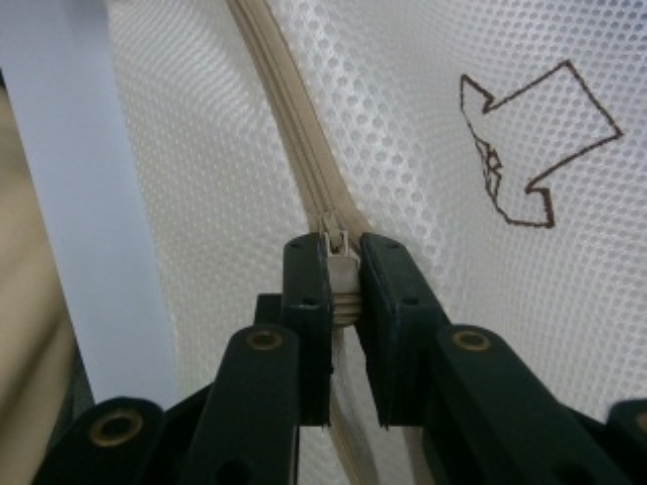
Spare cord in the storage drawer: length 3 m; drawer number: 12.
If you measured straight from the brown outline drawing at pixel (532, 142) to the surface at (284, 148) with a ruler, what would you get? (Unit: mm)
roughly 110 mm

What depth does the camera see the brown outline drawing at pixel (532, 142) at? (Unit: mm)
171 mm, roughly.

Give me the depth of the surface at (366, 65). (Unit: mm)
I'd estimate 105 mm.

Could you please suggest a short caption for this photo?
Gripper at a mesh bag's zipper

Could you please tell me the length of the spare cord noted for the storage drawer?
The spare cord is noted as 3 m long.

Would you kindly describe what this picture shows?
A dark two-jawed gripper is positioned around the pull of a tan zipper on white mesh fabric, with a brown arrow-like outline to the upper right.

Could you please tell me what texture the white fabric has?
A mesh with small holes

